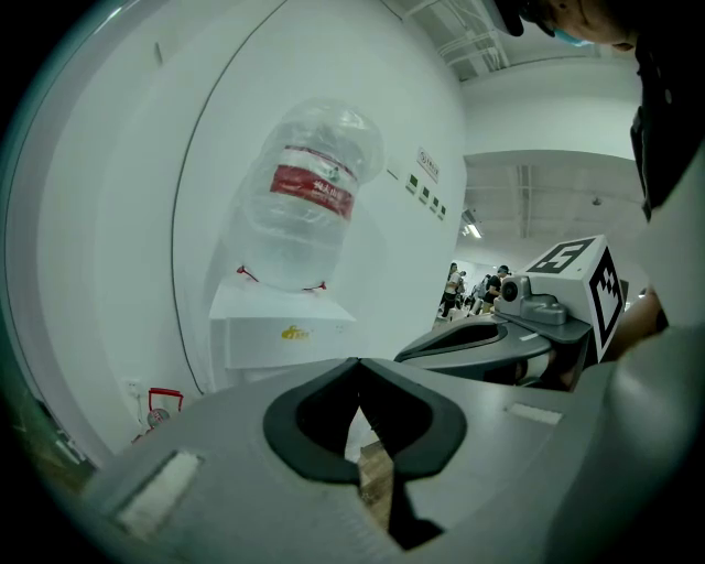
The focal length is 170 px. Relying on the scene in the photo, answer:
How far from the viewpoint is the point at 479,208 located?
3.864 m

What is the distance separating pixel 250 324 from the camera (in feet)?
0.788

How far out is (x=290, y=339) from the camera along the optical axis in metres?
0.288

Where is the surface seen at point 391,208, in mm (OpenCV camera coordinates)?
(171, -340, 759)

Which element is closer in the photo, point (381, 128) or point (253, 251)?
point (253, 251)

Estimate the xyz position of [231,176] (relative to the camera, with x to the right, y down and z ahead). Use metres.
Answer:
(-0.342, -0.282, 0.352)

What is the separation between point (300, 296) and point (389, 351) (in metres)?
0.888

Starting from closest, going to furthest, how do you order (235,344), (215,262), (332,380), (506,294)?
1. (332,380)
2. (506,294)
3. (235,344)
4. (215,262)

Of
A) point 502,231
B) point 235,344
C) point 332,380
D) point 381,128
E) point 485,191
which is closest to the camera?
point 332,380

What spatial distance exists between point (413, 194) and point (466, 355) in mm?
945

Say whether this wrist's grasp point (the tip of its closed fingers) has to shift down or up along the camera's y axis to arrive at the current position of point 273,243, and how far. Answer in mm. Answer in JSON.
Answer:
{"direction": "up", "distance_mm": 118}

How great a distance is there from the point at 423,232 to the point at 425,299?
503 millimetres

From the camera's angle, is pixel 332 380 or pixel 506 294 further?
pixel 506 294

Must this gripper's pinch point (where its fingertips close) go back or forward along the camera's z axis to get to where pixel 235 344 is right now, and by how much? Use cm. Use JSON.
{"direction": "forward", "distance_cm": 11.9}

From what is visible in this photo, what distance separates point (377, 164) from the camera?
0.381m

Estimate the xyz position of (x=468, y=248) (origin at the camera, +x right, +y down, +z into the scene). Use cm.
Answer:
(376.8, -102.6, 491.4)

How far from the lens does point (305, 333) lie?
30.5cm

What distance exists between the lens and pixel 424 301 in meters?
1.193

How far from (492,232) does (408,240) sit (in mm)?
5674

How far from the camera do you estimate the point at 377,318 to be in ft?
2.900

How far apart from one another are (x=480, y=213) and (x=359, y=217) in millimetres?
5290

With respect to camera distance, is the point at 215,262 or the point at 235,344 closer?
the point at 235,344

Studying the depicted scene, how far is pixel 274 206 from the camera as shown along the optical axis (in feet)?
0.874

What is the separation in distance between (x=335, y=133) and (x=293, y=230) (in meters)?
0.214

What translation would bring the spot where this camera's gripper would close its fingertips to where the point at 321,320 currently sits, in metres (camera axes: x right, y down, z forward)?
(-0.078, 0.028, 0.211)

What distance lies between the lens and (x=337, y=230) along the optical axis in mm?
348

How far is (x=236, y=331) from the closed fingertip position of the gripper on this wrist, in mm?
235
